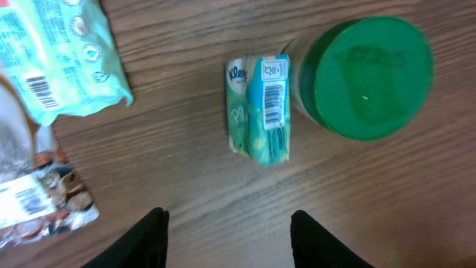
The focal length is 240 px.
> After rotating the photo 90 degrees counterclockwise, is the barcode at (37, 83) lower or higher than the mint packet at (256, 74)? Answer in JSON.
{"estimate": "lower"}
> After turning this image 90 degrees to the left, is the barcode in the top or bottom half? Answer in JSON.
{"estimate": "bottom"}
